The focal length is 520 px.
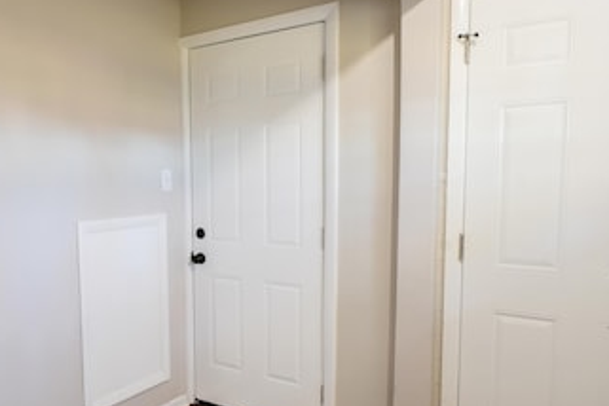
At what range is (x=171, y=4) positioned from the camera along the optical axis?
9.40 feet

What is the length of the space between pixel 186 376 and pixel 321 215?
128 cm

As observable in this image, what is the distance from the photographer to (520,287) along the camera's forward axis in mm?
2316

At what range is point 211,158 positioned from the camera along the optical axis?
113 inches

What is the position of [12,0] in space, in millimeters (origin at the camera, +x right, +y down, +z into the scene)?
(-1187, -828, 1943)

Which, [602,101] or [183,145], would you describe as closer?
[602,101]

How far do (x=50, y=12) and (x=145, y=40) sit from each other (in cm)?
60

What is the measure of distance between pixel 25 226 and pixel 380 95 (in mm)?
1662

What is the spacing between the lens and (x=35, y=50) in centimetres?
204

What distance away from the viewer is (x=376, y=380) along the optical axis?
255cm

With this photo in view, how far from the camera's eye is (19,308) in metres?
1.96

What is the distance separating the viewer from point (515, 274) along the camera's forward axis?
2320 millimetres

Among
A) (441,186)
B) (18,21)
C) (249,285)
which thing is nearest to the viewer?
(18,21)

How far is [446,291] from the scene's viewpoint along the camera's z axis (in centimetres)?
239

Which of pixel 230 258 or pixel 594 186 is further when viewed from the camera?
pixel 230 258

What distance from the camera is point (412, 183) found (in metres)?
2.37

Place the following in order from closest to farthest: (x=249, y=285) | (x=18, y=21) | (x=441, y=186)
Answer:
(x=18, y=21), (x=441, y=186), (x=249, y=285)

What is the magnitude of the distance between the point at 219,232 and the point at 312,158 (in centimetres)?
68

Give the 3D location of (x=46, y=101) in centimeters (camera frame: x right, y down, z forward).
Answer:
(-112, -44, 208)

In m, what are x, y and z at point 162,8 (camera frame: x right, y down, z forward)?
(-0.79, -1.06, 2.79)

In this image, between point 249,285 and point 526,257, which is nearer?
point 526,257

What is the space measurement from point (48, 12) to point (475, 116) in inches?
72.6

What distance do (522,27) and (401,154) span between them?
24.8 inches
